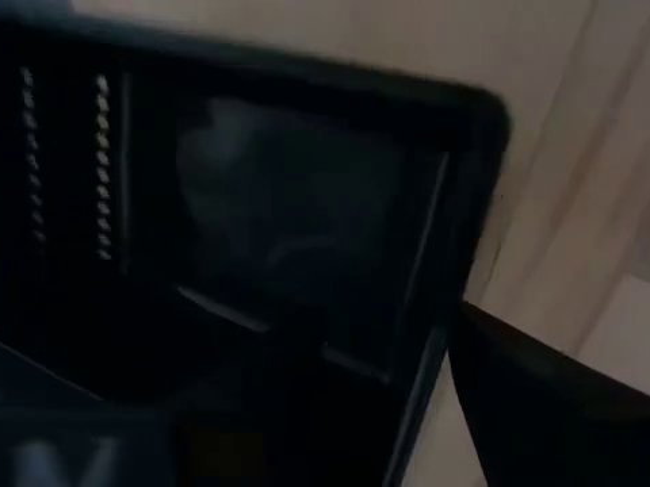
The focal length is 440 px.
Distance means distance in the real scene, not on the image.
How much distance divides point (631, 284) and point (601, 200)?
0.042m

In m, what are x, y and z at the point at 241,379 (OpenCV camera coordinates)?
(-0.012, 0.020, 0.066)

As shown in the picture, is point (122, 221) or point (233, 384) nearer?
point (233, 384)

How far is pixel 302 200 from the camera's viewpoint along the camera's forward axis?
188 mm

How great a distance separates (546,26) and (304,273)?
0.446 feet

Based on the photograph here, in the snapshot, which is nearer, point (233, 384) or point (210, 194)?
point (233, 384)

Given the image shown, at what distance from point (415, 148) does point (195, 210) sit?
4.35 inches

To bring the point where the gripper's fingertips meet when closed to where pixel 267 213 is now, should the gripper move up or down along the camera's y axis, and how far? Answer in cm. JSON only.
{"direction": "up", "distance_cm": 3.4}

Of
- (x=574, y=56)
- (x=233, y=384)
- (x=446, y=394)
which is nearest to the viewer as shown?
(x=233, y=384)

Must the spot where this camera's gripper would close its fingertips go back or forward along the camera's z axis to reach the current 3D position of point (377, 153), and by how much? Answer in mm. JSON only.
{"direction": "forward", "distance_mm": 63}

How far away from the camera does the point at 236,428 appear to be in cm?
4.6

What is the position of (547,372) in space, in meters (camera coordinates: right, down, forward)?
(0.035, 0.020, 0.067)

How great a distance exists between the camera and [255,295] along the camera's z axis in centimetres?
21.7

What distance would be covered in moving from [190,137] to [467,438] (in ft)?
0.731

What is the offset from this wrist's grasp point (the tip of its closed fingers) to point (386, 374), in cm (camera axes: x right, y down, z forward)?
(1.1, 3.9, 8.7)

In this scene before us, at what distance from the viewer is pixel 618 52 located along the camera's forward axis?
172 millimetres

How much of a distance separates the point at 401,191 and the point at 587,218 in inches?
3.61

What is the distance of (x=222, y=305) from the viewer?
0.741ft

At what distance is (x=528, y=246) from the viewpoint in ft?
0.678

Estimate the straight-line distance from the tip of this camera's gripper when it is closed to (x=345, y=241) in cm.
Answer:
8.1

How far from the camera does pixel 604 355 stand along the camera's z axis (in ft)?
0.671

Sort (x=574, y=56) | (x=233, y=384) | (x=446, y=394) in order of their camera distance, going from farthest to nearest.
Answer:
(x=446, y=394) → (x=574, y=56) → (x=233, y=384)

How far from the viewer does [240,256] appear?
21.2 centimetres

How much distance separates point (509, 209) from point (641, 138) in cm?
6.0

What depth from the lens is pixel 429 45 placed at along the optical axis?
0.164 m

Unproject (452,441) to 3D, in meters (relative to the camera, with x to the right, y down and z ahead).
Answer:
(0.076, 0.118, 0.254)
